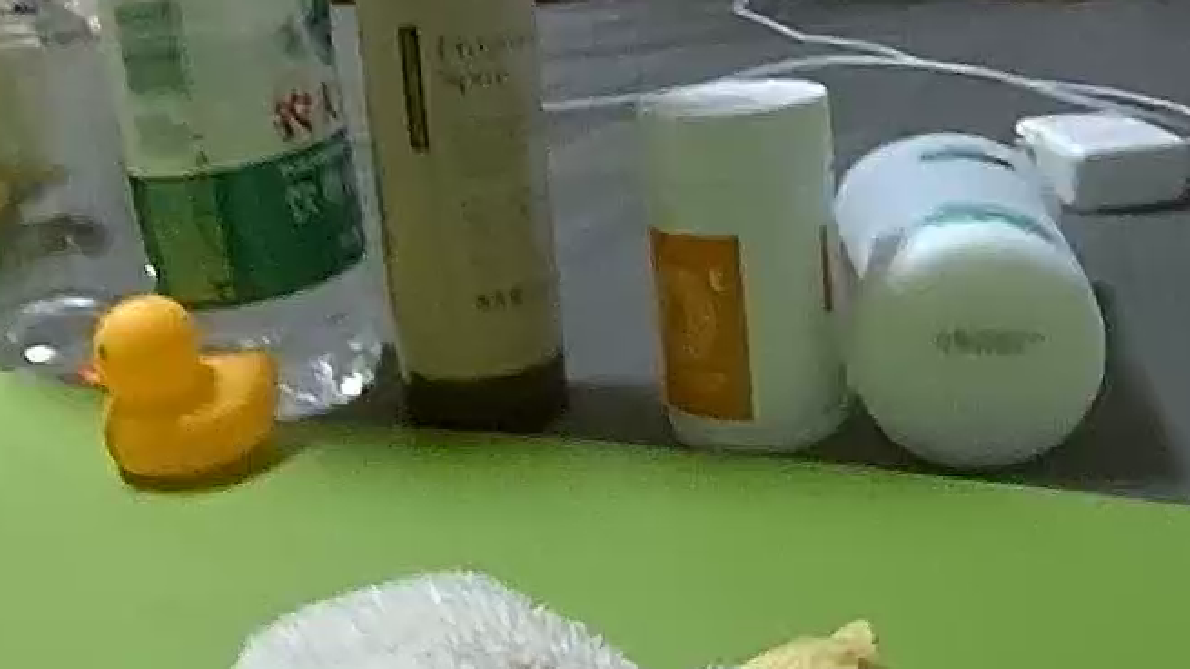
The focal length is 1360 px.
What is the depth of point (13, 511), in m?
0.288
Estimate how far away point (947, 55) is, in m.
0.789
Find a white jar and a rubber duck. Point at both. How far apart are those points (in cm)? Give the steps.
White jar: at (974, 322), depth ≈ 29.7 cm
Rubber duck: at (188, 411), depth ≈ 30.1 cm
Gap across the image ≈ 18.4 cm
Depth gap = 30.1 - 29.7 = 0.4 cm
Straight-line distance = √(gap across the image² + depth gap²) = √(18.4² + 0.4²) = 18.4 cm
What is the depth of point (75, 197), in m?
0.357
